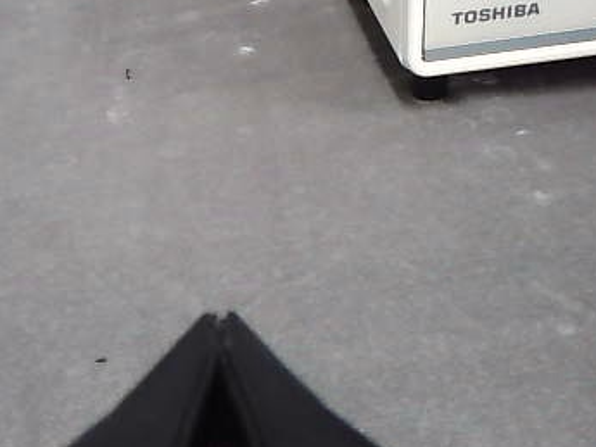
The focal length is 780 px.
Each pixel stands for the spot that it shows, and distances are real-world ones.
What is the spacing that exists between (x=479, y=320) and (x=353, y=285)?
0.156ft

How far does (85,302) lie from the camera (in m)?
0.309

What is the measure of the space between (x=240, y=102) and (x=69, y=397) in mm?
213

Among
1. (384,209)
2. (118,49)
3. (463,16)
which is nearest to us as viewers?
(384,209)

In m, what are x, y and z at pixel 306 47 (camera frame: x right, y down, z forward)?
(0.006, -0.110, 0.486)

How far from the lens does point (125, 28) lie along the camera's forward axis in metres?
0.529

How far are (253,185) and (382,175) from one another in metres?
0.060

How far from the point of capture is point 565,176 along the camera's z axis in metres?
0.360

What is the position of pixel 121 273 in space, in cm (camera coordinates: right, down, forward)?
(-7.3, 2.1, 32.2)

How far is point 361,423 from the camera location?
25.7cm

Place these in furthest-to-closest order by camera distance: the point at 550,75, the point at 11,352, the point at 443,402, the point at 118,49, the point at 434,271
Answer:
the point at 118,49
the point at 550,75
the point at 434,271
the point at 11,352
the point at 443,402

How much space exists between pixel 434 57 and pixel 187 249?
0.157 m

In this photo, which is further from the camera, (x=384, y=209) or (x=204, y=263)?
(x=384, y=209)

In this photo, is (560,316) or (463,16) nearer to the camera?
(560,316)

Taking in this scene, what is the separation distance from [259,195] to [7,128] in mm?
164

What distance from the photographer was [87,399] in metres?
0.270

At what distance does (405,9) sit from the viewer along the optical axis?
0.381m

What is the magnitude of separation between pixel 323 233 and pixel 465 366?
88 millimetres

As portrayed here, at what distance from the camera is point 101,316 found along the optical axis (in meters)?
0.302

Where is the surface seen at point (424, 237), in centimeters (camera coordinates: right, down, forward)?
(5.1, 0.5, 33.0)

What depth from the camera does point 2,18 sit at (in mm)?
562

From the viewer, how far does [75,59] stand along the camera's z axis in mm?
495

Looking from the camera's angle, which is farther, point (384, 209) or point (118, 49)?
point (118, 49)
